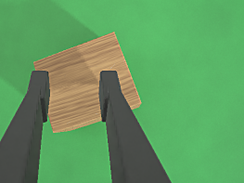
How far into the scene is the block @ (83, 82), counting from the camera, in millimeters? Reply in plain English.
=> Maybe 150 mm.
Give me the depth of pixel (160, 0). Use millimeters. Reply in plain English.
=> Roughly 203 mm.
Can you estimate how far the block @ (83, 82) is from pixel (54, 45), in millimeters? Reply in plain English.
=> Looks like 69 mm.
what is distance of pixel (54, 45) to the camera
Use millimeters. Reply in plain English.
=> Depth: 202 mm.
